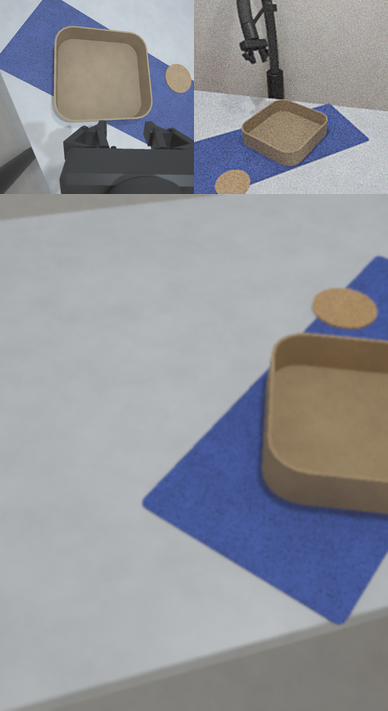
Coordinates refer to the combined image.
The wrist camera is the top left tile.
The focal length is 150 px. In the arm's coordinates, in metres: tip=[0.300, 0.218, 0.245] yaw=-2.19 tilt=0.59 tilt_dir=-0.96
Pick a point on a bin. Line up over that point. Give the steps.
Bin: at (101, 75)
Going straight down, the gripper lands at: (92, 124)
Offset right in the image ≈ 0.021 m
Offset up in the image ≈ 0.140 m
Image right, in the arm's axes = (cos(yaw), sin(yaw)) = (cos(-2.19), sin(-2.19)) = (-0.580, -0.814)
Image up, in the arm's axes = (-sin(yaw), cos(yaw)) = (0.814, -0.580)
Move = offset right · image right + offset up · image up = 0.021 · (-0.580, -0.814) + 0.140 · (0.814, -0.580) = (0.102, -0.098) m
Goal = tip + move = (0.300, 0.218) + (0.102, -0.098) = (0.402, 0.120) m
Distance to move = √(0.102² + (-0.098)²) = 0.141 m
Lined up before the move (within 0.02 m)? 0.141 ≥ 0.02, so no
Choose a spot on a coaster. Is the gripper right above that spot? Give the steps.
Coaster: at (178, 78)
Going straight down, the gripper lands at: (92, 124)
Offset right in the image ≈ 0.282 m
Offset up in the image ≈ 0.153 m
Image right, in the arm's axes = (cos(yaw), sin(yaw)) = (cos(-2.19), sin(-2.19)) = (-0.580, -0.814)
Image up, in the arm's axes = (-sin(yaw), cos(yaw)) = (0.814, -0.580)
Move = offset right · image right + offset up · image up = 0.282 · (-0.580, -0.814) + 0.153 · (0.814, -0.580) = (-0.039, -0.318) m
Goal = tip + move = (0.300, 0.218) + (-0.039, -0.318) = (0.261, -0.100) m
Distance to move = √((-0.039)² + (-0.318)²) = 0.320 m
Lined up (within 0.02 m)? 0.320 ≥ 0.02, so no
